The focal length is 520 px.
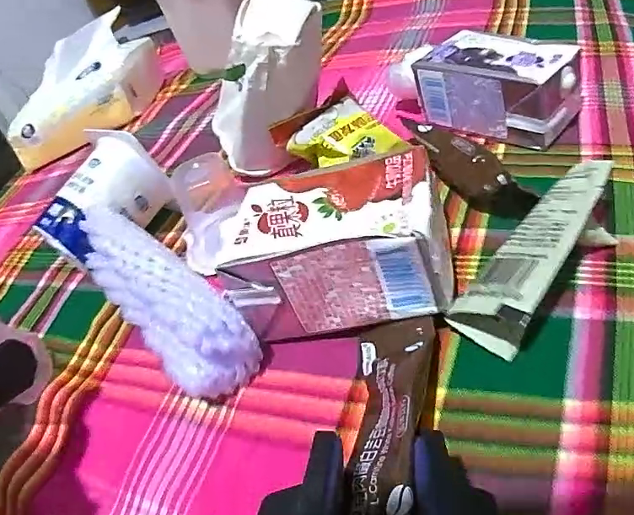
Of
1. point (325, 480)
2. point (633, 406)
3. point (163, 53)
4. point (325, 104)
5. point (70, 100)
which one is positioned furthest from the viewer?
point (163, 53)

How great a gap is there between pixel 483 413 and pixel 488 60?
17.0 centimetres

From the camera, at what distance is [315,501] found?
88mm

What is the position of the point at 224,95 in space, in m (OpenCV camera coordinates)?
(-0.052, -0.089, 0.274)

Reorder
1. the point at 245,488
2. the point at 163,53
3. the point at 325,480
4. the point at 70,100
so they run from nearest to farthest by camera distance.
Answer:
the point at 325,480 < the point at 245,488 < the point at 70,100 < the point at 163,53

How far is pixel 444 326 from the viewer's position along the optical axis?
0.170 meters

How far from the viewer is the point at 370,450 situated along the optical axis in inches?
4.95

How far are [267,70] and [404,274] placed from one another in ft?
0.384

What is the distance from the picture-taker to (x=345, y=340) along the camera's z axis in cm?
18.0

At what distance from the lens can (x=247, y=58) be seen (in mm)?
218

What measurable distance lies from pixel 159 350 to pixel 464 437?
112 millimetres

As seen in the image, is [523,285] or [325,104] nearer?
[523,285]

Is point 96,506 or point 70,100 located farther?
point 70,100

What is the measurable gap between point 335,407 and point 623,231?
0.415ft

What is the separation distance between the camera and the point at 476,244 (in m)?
0.193

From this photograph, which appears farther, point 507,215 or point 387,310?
point 507,215

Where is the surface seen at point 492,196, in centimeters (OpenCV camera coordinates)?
(6.8, -2.5, 19.6)

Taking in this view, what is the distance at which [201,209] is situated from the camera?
21.6 centimetres

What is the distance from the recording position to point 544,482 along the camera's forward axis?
0.395ft

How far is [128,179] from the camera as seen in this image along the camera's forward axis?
0.244 metres

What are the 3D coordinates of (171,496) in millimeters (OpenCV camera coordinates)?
(-50, 77, 155)

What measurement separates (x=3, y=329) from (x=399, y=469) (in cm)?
16.1

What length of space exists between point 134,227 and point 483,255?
0.148 meters
